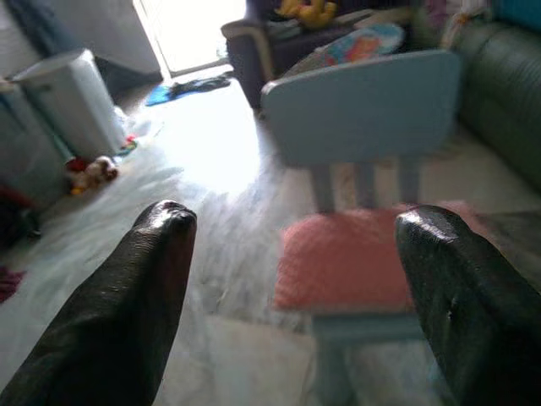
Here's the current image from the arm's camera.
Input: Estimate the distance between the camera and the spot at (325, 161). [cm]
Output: 70.6 cm.
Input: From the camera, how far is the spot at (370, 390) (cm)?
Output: 80.6 cm.
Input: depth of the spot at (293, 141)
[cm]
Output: 68.9 cm.
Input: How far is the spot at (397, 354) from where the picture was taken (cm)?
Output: 85.0 cm.
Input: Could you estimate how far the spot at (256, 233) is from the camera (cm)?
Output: 126.2 cm.
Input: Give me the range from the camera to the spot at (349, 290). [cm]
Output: 59.5 cm.
